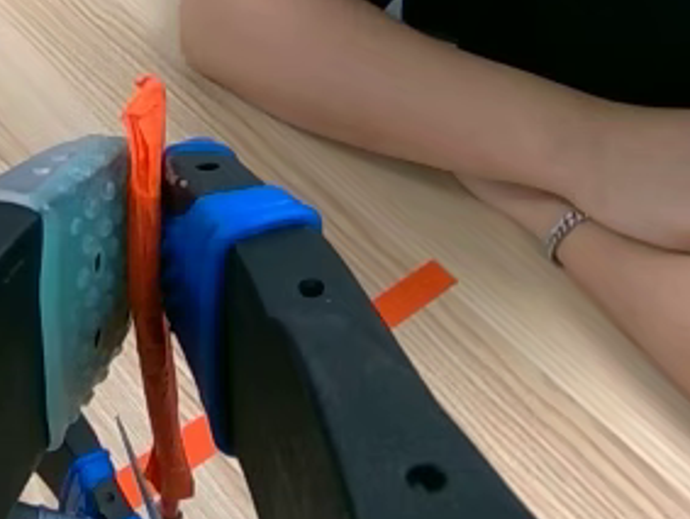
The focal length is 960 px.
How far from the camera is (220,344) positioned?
0.108m

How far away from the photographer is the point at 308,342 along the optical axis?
8.3 cm

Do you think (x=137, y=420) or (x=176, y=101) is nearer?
(x=137, y=420)

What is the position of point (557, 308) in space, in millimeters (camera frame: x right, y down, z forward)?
(117, 26, 555)

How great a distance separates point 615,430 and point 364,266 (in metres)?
0.156

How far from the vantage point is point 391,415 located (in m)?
0.075

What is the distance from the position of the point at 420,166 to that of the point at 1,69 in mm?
285

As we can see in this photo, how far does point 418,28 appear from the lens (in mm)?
606

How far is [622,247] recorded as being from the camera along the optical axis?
532 mm

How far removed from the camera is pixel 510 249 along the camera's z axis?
57.8cm

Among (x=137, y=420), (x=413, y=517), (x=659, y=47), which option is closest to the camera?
(x=413, y=517)

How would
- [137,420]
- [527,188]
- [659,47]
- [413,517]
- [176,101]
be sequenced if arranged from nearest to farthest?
[413,517], [137,420], [659,47], [527,188], [176,101]

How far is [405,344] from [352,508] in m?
0.462

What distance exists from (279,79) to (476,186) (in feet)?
0.451

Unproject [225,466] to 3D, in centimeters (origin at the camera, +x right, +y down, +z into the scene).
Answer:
(-5.8, 9.8, 46.4)

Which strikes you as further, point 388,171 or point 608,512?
point 388,171

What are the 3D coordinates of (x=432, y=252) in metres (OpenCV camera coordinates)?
(0.050, -0.005, 0.568)

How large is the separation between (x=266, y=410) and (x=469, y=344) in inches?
17.61

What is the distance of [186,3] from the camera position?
23.67 inches

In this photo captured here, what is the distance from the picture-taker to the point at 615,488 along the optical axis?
0.493 metres

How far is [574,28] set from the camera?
54.8cm

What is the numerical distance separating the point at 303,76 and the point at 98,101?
0.456ft

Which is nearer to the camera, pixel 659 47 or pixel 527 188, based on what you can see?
pixel 659 47
